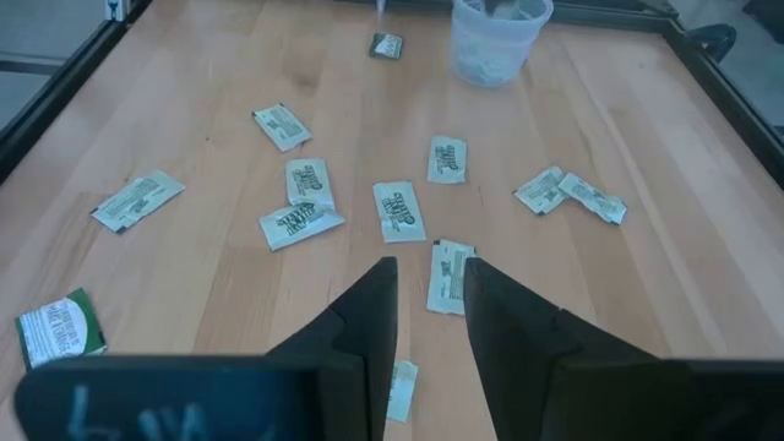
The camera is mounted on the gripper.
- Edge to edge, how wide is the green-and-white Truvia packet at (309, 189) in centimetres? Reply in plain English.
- That'd be about 3.6 cm.
